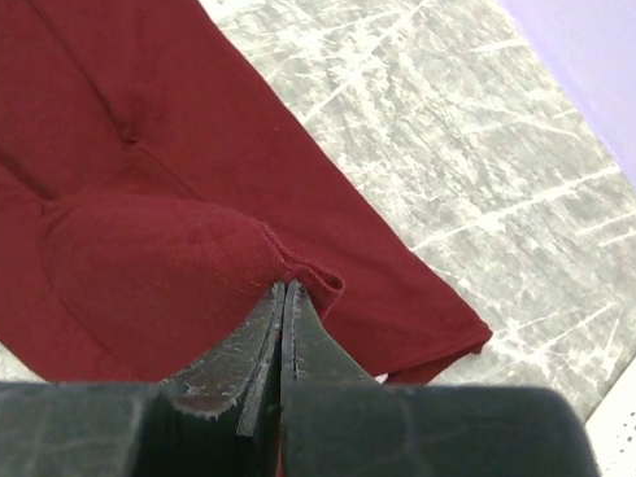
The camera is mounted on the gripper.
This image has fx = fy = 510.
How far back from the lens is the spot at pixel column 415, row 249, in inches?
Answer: 16.2 inches
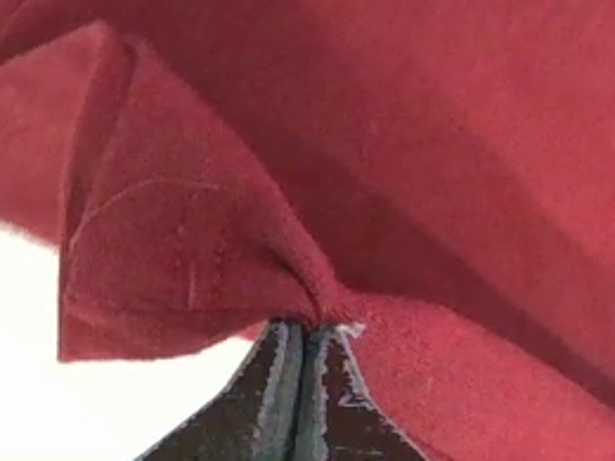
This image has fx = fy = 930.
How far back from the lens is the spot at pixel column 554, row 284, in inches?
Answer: 11.1 inches
